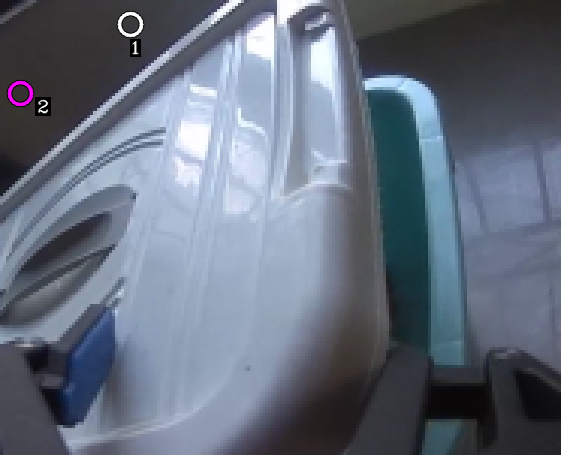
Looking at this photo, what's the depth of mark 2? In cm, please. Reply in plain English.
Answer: 82.6 centimetres.
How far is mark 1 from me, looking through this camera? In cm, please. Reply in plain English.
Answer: Roughly 70.6 centimetres.
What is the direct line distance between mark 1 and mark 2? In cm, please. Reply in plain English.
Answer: I'd say 26.1 centimetres.
